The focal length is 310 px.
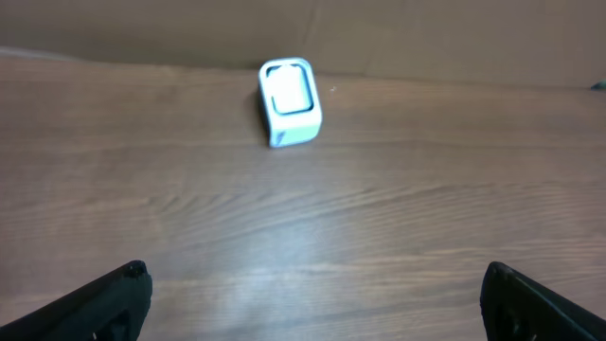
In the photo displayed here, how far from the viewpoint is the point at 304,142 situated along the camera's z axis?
558 millimetres

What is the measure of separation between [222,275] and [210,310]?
0.048m

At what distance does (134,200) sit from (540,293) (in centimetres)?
49.0

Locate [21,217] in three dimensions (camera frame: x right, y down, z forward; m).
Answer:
(-0.383, 0.062, 0.412)

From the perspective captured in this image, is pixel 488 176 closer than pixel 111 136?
No

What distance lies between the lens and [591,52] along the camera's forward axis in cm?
67.8

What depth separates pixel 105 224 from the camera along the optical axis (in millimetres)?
432

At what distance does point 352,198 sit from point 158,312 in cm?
33.7

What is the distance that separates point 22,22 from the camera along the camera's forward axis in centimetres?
46.7

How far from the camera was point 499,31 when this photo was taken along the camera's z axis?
23.16 inches

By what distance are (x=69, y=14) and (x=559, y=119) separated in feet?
3.372

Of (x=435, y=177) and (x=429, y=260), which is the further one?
(x=435, y=177)

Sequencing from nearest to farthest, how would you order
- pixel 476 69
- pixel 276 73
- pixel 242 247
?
1. pixel 242 247
2. pixel 276 73
3. pixel 476 69

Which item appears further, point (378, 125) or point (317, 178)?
point (378, 125)

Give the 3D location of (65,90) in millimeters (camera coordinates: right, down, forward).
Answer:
(-391, -133, 498)

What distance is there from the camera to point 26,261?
39.3cm

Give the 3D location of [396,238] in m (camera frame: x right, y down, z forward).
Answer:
(0.157, 0.114, 0.524)

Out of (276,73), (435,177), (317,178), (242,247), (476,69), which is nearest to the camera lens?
(242,247)

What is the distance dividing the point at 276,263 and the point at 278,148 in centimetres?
19.7

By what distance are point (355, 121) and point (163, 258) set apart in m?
0.409

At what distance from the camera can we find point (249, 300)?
1.426ft

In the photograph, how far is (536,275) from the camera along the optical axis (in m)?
0.557

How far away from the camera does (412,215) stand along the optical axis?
0.548 meters
